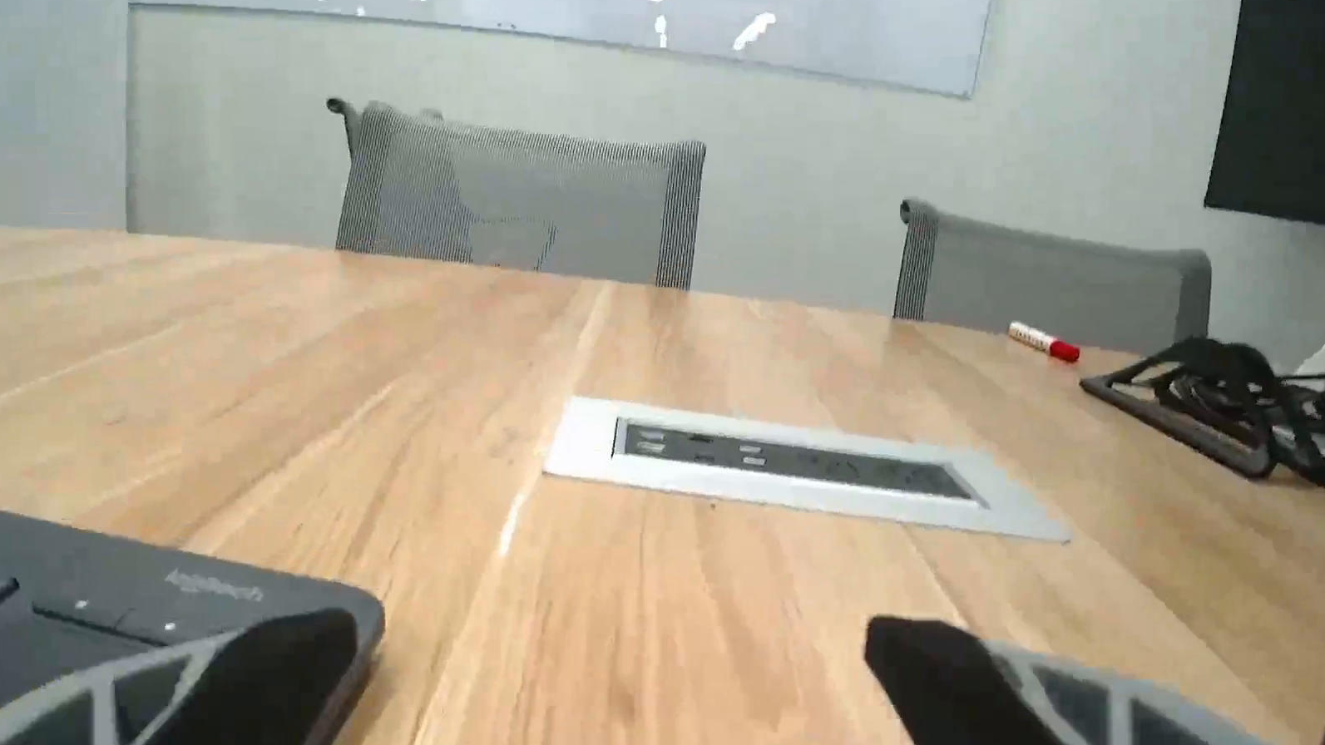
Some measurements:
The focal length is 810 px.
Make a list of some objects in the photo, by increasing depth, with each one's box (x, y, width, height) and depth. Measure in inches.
- gray mesh chair: [893, 199, 318, 154]; 40.4 in
- gray mesh chair: [327, 98, 378, 190]; 41.0 in

